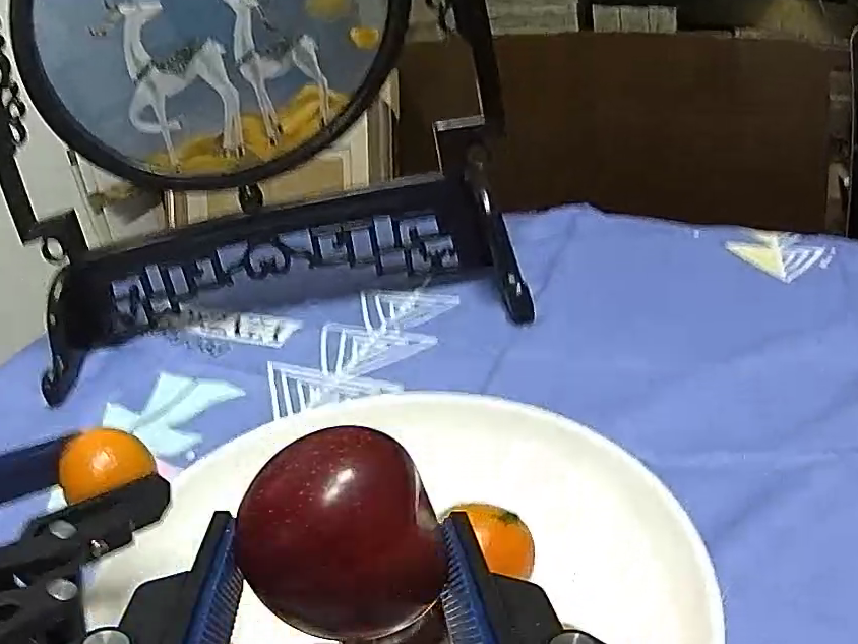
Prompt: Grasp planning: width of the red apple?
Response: 3.6 cm.

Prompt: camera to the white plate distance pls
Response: 24.0 cm.

